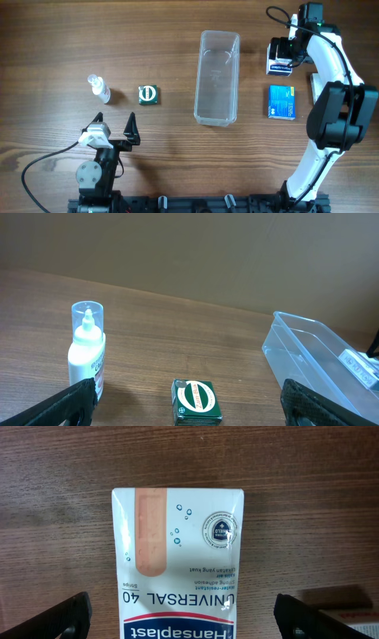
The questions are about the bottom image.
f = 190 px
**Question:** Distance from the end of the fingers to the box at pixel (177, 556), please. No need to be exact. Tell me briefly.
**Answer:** The gap between the jaw tips and the box at pixel (177, 556) is about 0.03 m.

